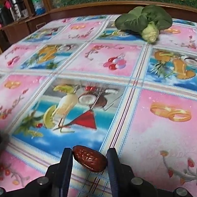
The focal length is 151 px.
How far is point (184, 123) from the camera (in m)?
0.142
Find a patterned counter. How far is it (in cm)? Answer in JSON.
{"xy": [176, 139], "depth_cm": 13.4}
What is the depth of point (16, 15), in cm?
128.3
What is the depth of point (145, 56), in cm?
24.4
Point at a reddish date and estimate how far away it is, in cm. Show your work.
Pixel: (89, 158)
Edges: (83, 166), (94, 149)
Span in the image = √((94 - 83)² + (166 - 149)²) = 20 px
True span ≈ 1.5 cm
Distance = focal length · true span / span in the image = 151 · 1.5 / 20 = 11.3 cm
